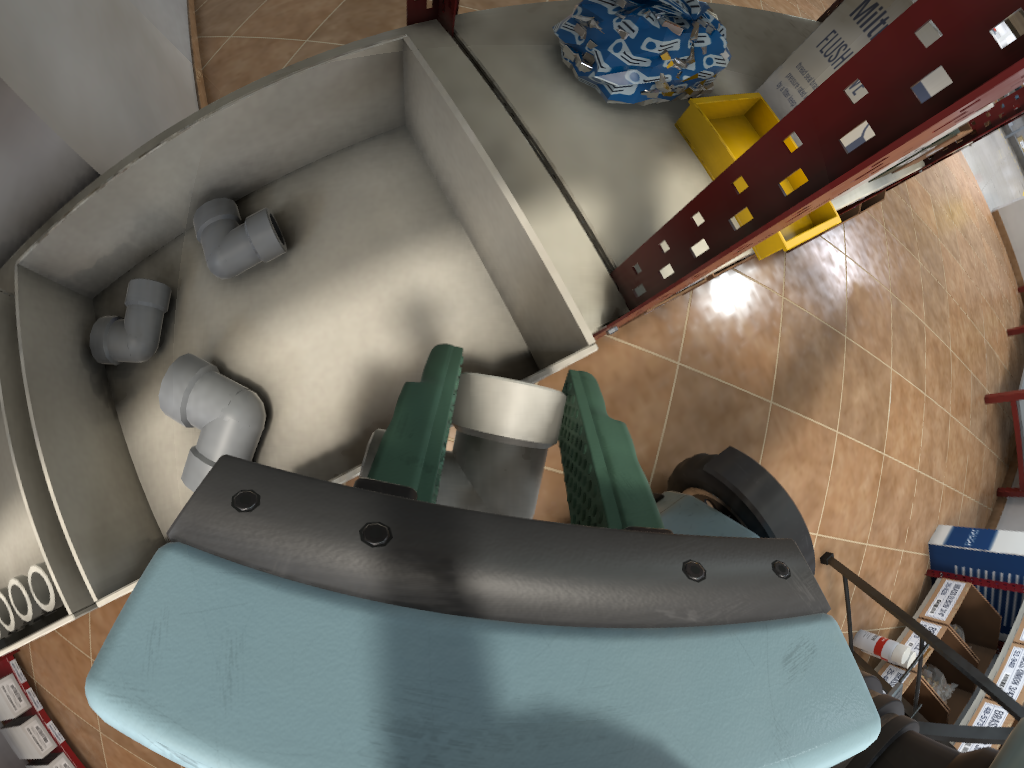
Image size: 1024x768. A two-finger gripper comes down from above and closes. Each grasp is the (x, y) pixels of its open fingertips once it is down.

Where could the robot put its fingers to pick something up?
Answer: [[202, 272], [300, 232]]

